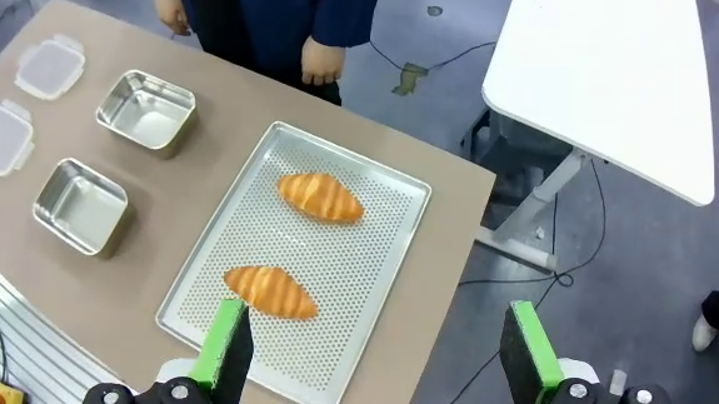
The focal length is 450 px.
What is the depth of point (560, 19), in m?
1.01
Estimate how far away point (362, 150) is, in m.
0.80
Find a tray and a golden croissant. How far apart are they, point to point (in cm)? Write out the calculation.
Tray: pixel (345, 265), depth ≈ 70.0 cm
Golden croissant: pixel (318, 194), depth ≈ 69.7 cm
Difference in the image plane ≈ 11.9 cm
Depth difference = 70.0 − 69.7 = 0.3 cm
Straight-line distance = √(difference in the image plane² + depth difference²) = √(11.9² + 0.3²) = 11.9 cm
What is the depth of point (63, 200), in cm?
68.6
